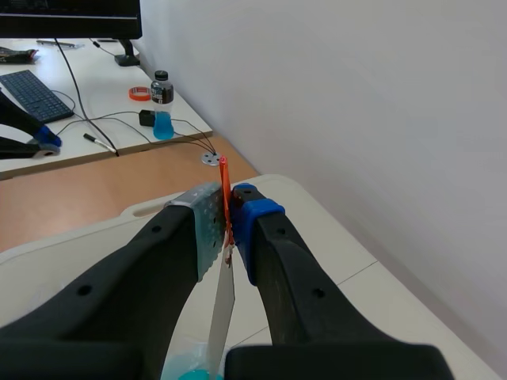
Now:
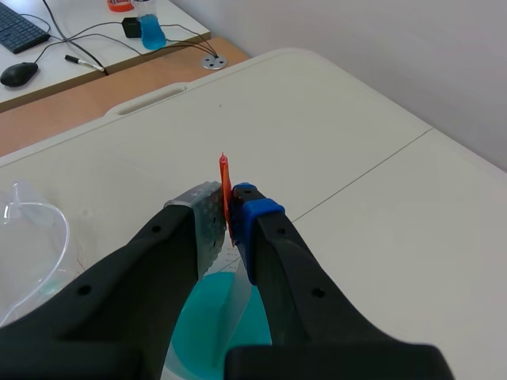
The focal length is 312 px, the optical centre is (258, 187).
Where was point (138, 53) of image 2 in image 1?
[148, 141]
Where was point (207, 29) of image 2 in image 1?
[209, 128]
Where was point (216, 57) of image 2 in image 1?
[214, 154]
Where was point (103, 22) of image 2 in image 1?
[123, 111]
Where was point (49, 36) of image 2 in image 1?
[73, 114]
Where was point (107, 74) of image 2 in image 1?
[118, 156]
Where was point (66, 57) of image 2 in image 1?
[85, 135]
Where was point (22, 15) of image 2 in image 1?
[53, 91]
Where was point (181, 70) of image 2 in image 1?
[182, 161]
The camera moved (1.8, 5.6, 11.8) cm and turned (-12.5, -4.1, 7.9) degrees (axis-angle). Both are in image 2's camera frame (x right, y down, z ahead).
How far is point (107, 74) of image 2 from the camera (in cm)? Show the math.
Same point in image 1: (118, 156)
Lens distortion: small
Corrected for the turn = (118, 156) rotated by (12.5, 4.1, -7.9) degrees = (132, 106)
Disparity in y = 106 - 74 = 32 px
Pixels from centre = 106 - 187 = -81 px
Depth = (focal length * move down - pixels from centre * move ahead) / disparity = (312 * 5.6 - (-81) * 11.8) / 32 = (1747.2 - (-955.8)) / 32 = 2703 / 32 = 84.5 cm
